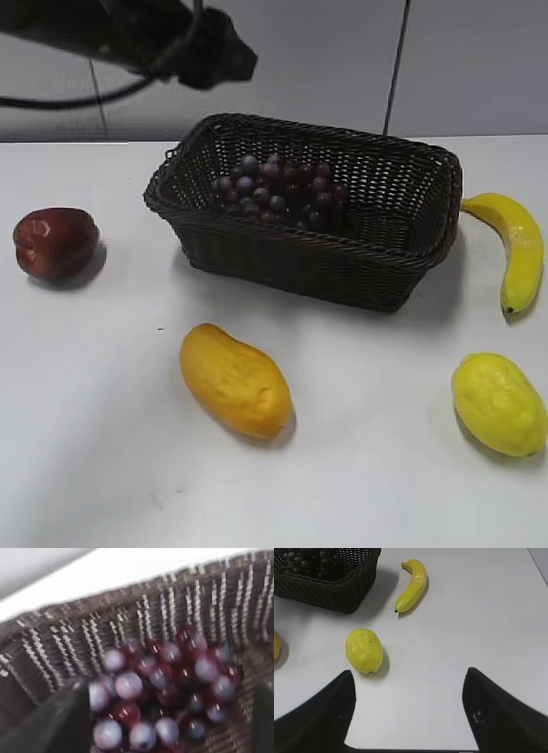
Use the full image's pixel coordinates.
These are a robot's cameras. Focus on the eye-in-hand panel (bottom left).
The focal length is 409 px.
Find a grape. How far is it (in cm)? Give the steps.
Position in the image: (160, 720)
Opposite edges: (162, 718), (173, 743)
Apparent span = sqrt((173 - 162)**2 + (743 - 718)**2) = 27 px
Actual span ~ 2.1 cm
Distance = focal length * actual span / apparent span = 409 * 2.1 / 27 = 31.8 cm
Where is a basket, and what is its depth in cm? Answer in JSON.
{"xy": [245, 595], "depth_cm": 36.4}
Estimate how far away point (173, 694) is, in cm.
35.1
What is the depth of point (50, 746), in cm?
8.1
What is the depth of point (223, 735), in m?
0.34
